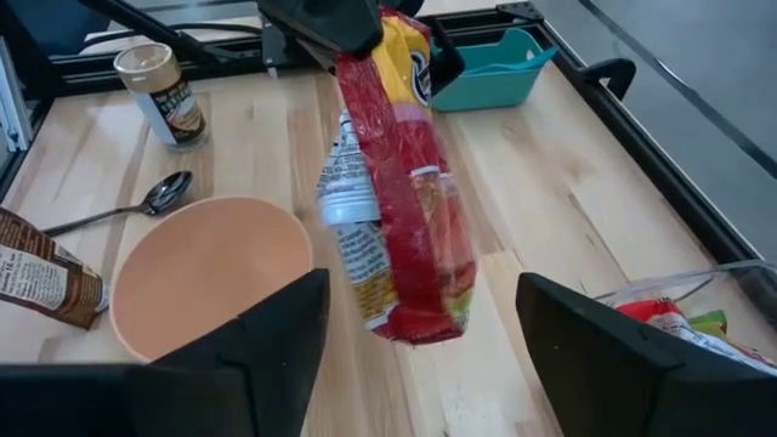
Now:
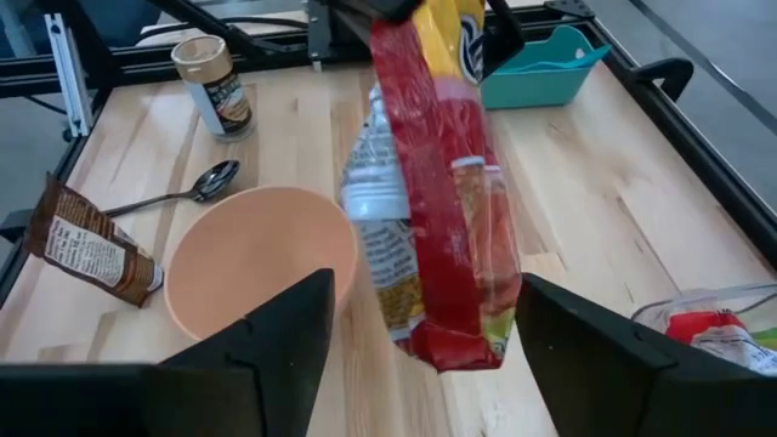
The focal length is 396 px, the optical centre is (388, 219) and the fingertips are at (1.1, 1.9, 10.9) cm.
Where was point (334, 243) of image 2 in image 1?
[289, 251]
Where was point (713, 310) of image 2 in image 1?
[654, 298]
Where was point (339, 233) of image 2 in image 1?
[293, 241]
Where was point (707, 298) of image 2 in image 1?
[652, 287]
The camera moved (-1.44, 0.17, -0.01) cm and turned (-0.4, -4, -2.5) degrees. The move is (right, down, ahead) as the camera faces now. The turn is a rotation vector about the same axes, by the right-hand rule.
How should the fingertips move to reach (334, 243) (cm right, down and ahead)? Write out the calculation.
Match in image 1: (289, 251)
Lens distortion: small
With the camera's turn undone = (289, 251) rotated by (0.4, 4, 2.5) degrees = (317, 244)
Parallax in x = 317 − 334 = -17 px
Pixels from centre = 317 − 388 = -71 px
Depth = (focal length × move right − pixels from centre × move ahead) ÷ parallax = (396 × (-1.44) − (-71) × (-0.01)) ÷ (-17) = (-570.24 − 0.71) ÷ (-17) = -570.95 ÷ (-17) = 33.6 cm
Right of the camera = (x − centre x) × depth ÷ focal length = (334 − 388) × 33.6 ÷ 396 = -4.6 cm
Down from the camera = (y − centre y) × depth ÷ focal length = (243 − 219) × 33.6 ÷ 396 = 2.0 cm
Offset = (right, down, depth) − fingertips = (-4.6, 2.0, 33.6) − (1.1, 1.9, 10.9) = (-5.7, 0.1, 22.7) cm
Would the fingertips close on that exact spot? no
